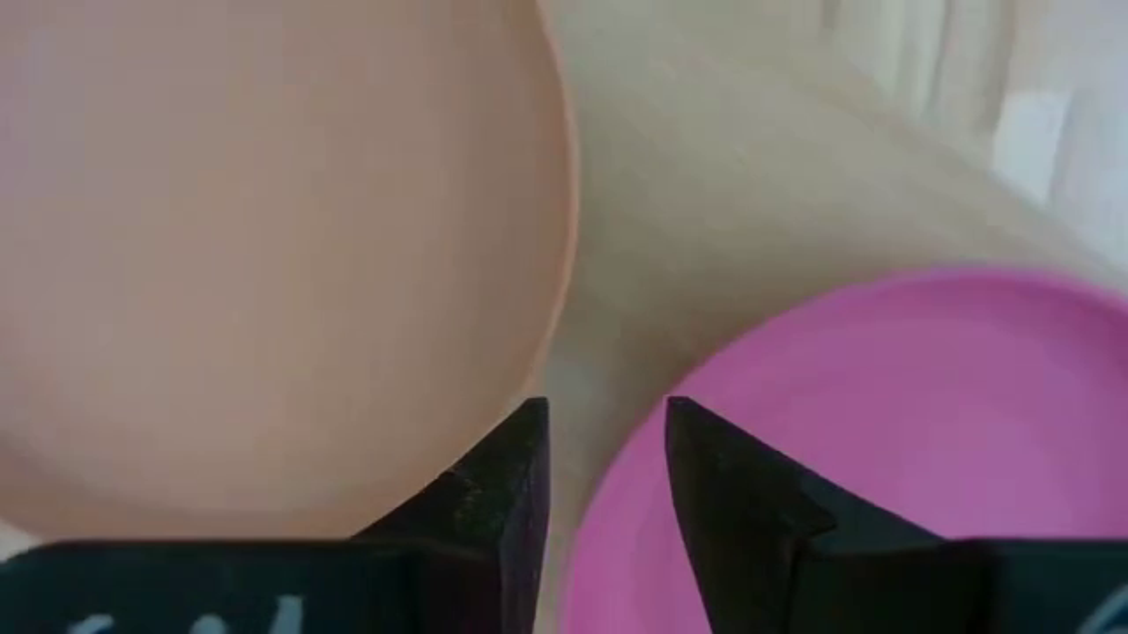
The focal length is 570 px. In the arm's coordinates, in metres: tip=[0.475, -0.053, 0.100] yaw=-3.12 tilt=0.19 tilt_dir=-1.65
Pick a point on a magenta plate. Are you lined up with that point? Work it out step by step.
Magenta plate: pixel (882, 442)
Spot straight below the gripper: (595, 355)
Offset right in the picture ~ 0.086 m
Offset up in the picture ~ -0.027 m
Picture right, in the arm's axes = (cos(yaw), sin(yaw)) = (cos(-3.12), sin(-3.12)) = (-1.000, -0.022)
Picture up, in the arm's axes = (-sin(yaw), cos(yaw)) = (0.022, -1.000)
Move = offset right * picture right + offset up * picture up = 0.086 * (-1.000, -0.022) + (-0.027) * (0.022, -1.000) = (-0.087, 0.025) m
Target = tip + move = (0.475, -0.053) + (-0.087, 0.025) = (0.388, -0.028) m
Distance to move = sqrt((-0.087)**2 + 0.025**2) = 0.091 m
Lined up (within 0.02 m)? 0.091 >= 0.02, so no
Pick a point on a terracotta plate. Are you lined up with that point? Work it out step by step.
Terracotta plate: pixel (265, 245)
Spot straight below the gripper: (595, 355)
Offset right in the picture ~ -0.088 m
Offset up in the picture ~ 0.031 m
Picture right, in the arm's axes = (cos(yaw), sin(yaw)) = (cos(-3.12), sin(-3.12)) = (-1.000, -0.022)
Picture up, in the arm's axes = (-sin(yaw), cos(yaw)) = (0.022, -1.000)
Move = offset right * picture right + offset up * picture up = -0.088 * (-1.000, -0.022) + 0.031 * (0.022, -1.000) = (0.089, -0.029) m
Target = tip + move = (0.475, -0.053) + (0.089, -0.029) = (0.564, -0.082) m
Distance to move = sqrt(0.089**2 + (-0.029)**2) = 0.094 m
Lined up (within 0.02 m)? 0.094 >= 0.02, so no
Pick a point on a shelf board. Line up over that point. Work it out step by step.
Shelf board: pixel (742, 159)
Spot straight below the gripper: (595, 355)
Offset right in the picture ~ 0.038 m
Offset up in the picture ~ 0.054 m
Picture right, in the arm's axes = (cos(yaw), sin(yaw)) = (cos(-3.12), sin(-3.12)) = (-1.000, -0.022)
Picture up, in the arm's axes = (-sin(yaw), cos(yaw)) = (0.022, -1.000)
Move = offset right * picture right + offset up * picture up = 0.038 * (-1.000, -0.022) + 0.054 * (0.022, -1.000) = (-0.037, -0.055) m
Target = tip + move = (0.475, -0.053) + (-0.037, -0.055) = (0.438, -0.108) m
Distance to move = sqrt((-0.037)**2 + (-0.055)**2) = 0.066 m
Lined up already (within 0.02 m)? 0.066 >= 0.02, so no
